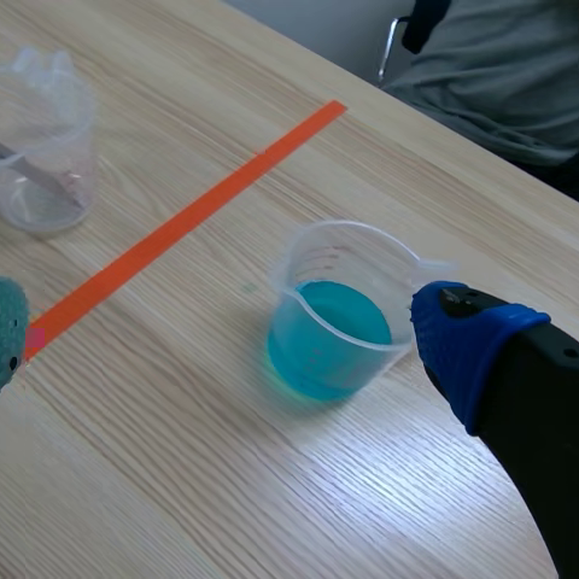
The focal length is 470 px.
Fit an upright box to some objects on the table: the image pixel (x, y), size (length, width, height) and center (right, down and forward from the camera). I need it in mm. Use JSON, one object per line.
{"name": "empty clear plastic cup", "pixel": [340, 320], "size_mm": [94, 90, 91], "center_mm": [33, 17, 302]}

